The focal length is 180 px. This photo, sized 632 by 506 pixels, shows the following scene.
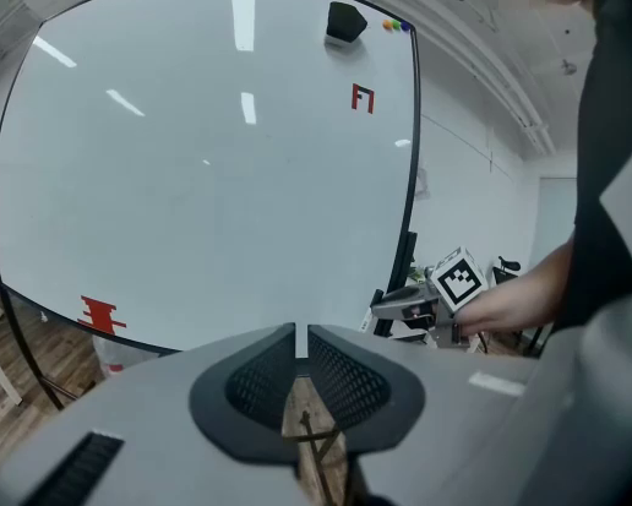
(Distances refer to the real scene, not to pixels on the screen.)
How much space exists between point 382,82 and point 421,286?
1.378 feet

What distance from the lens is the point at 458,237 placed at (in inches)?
68.95

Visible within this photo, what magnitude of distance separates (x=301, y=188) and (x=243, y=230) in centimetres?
12.4

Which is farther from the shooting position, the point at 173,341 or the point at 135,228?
the point at 173,341

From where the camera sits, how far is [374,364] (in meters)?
0.069

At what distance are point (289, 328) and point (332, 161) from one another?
28.9cm

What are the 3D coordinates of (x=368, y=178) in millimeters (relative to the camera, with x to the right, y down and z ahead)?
(101, -140, 330)

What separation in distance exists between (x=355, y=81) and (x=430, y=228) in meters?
1.642

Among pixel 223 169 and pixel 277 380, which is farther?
pixel 223 169

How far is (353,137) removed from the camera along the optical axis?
0.301 metres

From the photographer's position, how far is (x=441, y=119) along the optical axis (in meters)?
1.347

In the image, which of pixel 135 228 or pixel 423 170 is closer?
pixel 135 228

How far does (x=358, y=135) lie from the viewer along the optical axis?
0.303 metres

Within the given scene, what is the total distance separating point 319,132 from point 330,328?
307mm

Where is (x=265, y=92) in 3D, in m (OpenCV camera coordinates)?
(-0.080, -0.270, 0.236)

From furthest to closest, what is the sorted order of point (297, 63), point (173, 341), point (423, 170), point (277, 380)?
1. point (423, 170)
2. point (173, 341)
3. point (297, 63)
4. point (277, 380)

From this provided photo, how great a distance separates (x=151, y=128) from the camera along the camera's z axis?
0.640 ft

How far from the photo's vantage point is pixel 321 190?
1.019 ft

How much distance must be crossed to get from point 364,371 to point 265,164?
29.7 cm

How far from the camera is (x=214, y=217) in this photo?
0.271 meters

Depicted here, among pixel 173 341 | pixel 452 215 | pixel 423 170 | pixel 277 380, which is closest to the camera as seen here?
pixel 277 380

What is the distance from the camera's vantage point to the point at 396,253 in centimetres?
39.3

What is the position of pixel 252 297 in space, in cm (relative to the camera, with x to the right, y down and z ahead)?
(-11.5, 8.3, 32.7)
